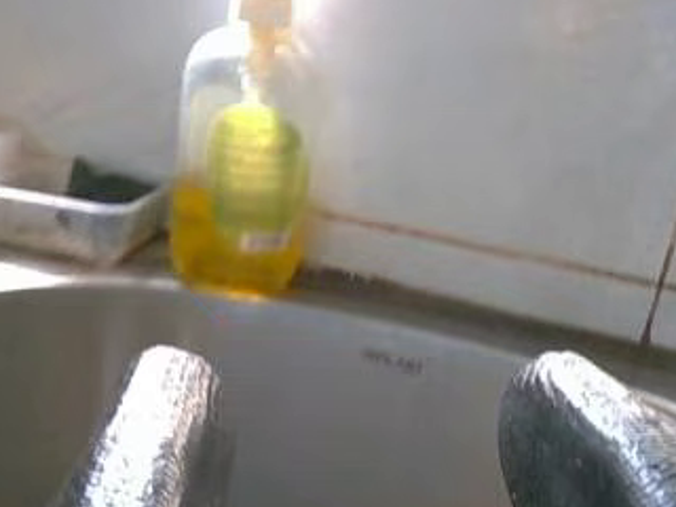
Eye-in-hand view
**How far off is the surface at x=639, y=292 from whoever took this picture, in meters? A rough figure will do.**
0.45 meters

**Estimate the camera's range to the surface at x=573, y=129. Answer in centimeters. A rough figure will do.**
44 centimeters

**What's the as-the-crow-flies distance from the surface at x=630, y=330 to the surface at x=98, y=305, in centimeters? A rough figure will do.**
27 centimeters

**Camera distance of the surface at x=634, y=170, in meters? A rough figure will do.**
0.43 meters

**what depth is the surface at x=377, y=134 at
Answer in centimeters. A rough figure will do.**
46 centimeters

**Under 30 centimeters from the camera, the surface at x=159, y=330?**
no

